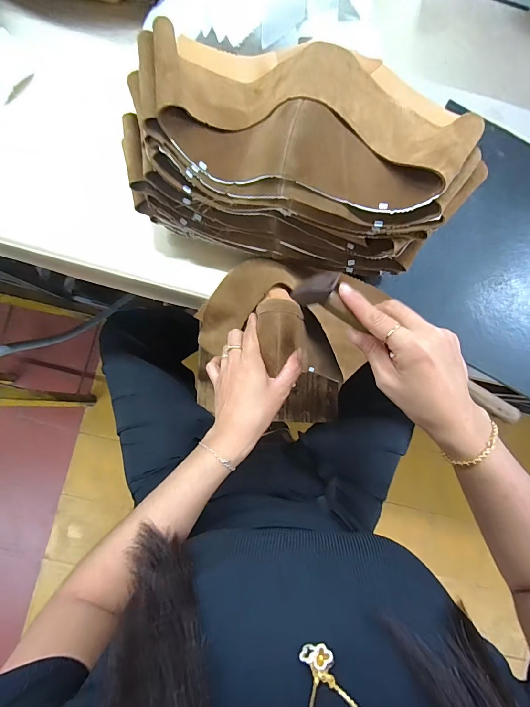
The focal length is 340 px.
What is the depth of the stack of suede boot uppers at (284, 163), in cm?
36.4
